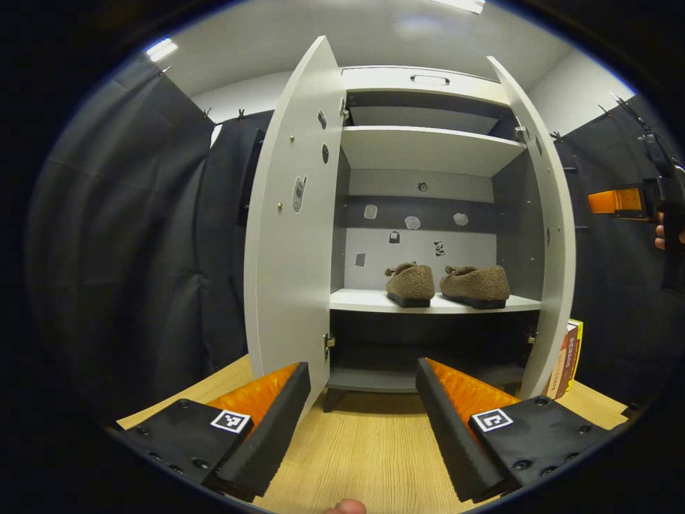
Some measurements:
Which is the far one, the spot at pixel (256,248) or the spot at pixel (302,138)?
It's the spot at pixel (302,138).
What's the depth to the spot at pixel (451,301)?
The spot at pixel (451,301) sits about 453 millimeters away.
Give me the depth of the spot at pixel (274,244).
The spot at pixel (274,244) sits about 231 millimeters away.
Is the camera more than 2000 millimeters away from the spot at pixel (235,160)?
no
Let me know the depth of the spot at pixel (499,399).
About 71 millimeters from the camera.
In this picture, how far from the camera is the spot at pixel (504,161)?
Approximately 493 millimeters.
